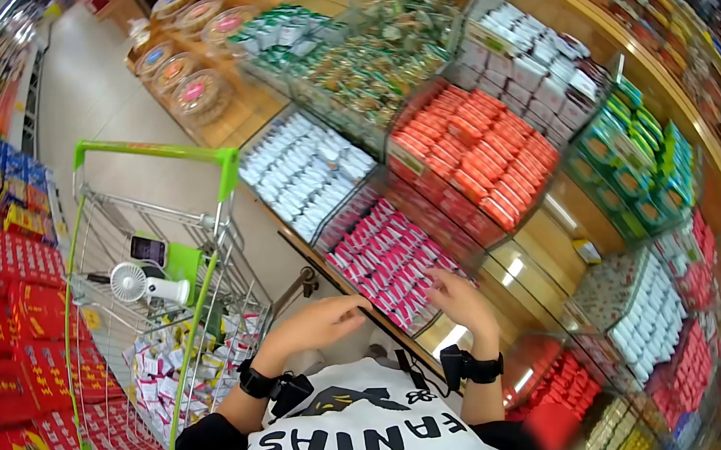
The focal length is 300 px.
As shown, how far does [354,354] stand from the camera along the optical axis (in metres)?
1.249

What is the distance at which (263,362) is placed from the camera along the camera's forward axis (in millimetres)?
326

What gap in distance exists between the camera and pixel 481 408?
1.144 feet

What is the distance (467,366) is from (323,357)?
3.361 ft

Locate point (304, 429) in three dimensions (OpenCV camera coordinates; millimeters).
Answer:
(-49, 190, 222)

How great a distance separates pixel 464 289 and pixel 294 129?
56.4 cm

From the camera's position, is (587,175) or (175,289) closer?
(587,175)

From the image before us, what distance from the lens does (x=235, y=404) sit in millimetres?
301

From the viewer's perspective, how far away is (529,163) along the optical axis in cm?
48.4

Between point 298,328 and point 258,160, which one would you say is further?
point 258,160

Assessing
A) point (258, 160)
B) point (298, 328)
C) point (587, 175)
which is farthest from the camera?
point (258, 160)

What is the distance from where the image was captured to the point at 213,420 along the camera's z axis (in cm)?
28.4

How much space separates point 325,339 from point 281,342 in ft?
0.183

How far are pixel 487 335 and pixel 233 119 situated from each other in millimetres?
1035

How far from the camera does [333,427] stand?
0.760 feet

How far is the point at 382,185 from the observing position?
2.546ft

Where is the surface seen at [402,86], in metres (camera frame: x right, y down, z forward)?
(0.085, -0.273, 0.533)

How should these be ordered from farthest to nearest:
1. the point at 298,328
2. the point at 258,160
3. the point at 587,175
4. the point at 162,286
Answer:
the point at 258,160 → the point at 162,286 → the point at 587,175 → the point at 298,328

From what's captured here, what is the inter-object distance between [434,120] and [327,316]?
0.432 meters

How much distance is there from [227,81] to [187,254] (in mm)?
679

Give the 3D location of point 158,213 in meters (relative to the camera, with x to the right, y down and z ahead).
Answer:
(-0.448, -0.028, 0.547)

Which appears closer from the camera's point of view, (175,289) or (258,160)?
(175,289)

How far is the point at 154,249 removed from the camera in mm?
637
